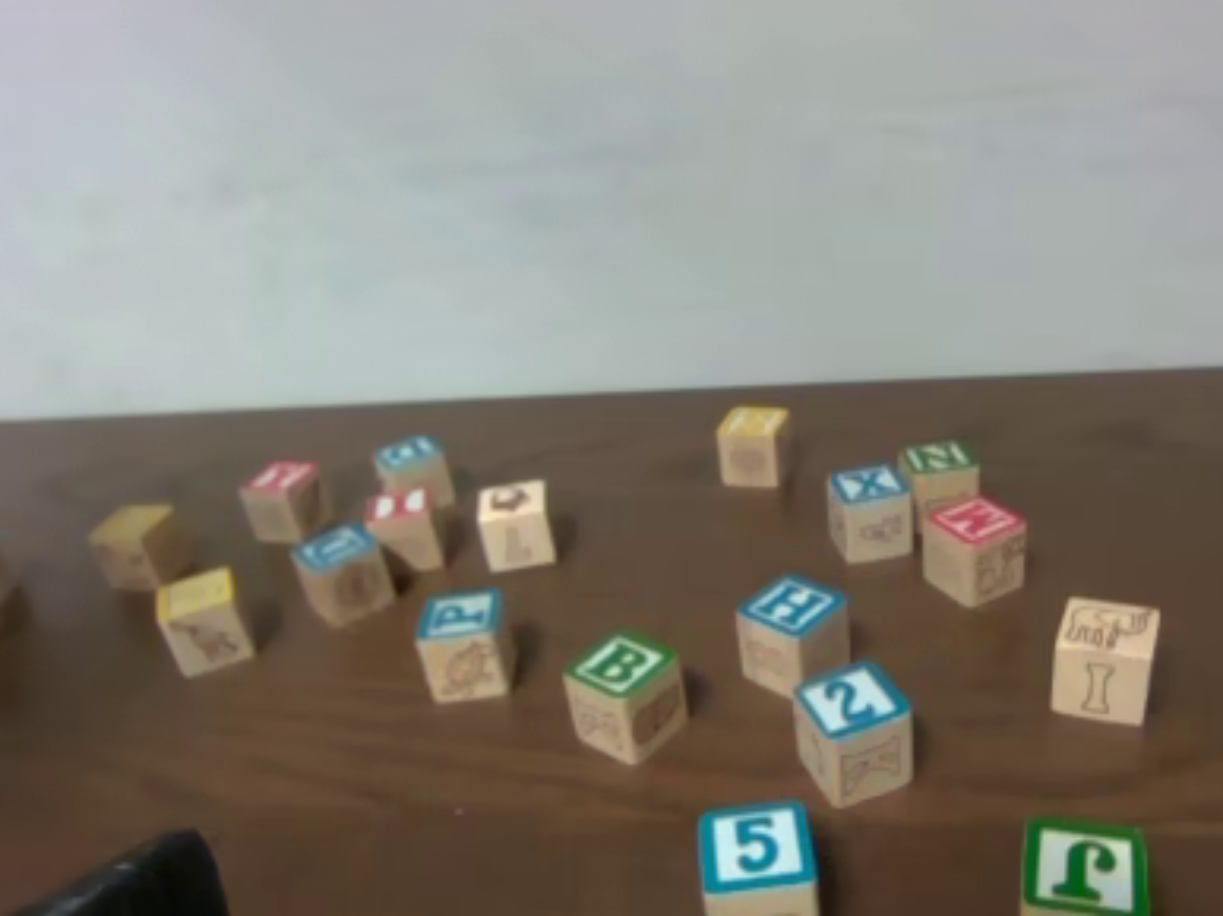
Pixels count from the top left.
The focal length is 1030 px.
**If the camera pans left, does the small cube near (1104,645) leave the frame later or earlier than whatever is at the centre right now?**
earlier

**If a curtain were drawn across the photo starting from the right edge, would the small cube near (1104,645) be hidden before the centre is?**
yes

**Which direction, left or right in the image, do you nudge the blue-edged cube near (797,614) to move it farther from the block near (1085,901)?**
left

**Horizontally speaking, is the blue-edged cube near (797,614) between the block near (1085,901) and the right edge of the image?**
no

